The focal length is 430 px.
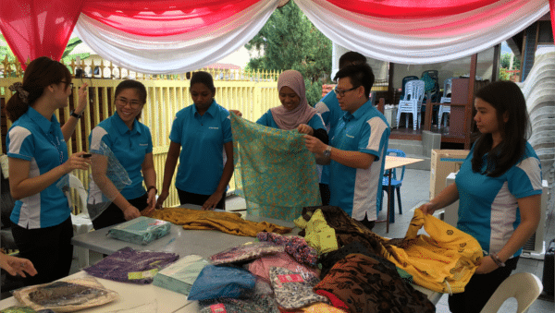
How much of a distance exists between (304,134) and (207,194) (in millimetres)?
953

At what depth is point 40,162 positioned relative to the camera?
2.24 metres

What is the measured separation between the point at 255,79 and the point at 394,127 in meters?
5.99

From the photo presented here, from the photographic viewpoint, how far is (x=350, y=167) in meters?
2.58

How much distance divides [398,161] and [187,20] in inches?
127

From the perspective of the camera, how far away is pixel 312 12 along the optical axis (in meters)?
3.42

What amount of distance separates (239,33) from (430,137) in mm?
7220

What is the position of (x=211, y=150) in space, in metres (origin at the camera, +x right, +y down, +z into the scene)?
(-0.47, -0.04, 3.07)

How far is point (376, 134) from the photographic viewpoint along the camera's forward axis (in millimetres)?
2490

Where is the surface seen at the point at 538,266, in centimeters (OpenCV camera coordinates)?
(259, 109, 426)

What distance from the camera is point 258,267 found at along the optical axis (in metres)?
1.89

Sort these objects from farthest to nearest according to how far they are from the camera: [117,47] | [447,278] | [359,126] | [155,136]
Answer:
[155,136]
[117,47]
[359,126]
[447,278]

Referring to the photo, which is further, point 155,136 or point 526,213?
point 155,136

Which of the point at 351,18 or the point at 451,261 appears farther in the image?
the point at 351,18

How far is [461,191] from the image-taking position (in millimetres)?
2170

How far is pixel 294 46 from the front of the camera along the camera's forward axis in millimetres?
14258

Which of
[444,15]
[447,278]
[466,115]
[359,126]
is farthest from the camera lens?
[466,115]

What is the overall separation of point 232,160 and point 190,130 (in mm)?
371

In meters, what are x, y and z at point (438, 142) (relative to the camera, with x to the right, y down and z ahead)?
(3.65, -0.31, 9.69)

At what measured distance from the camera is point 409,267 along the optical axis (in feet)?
6.45

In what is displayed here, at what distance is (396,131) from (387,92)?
266 cm

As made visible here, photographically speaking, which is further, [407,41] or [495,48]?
[495,48]

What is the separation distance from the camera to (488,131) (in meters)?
2.04
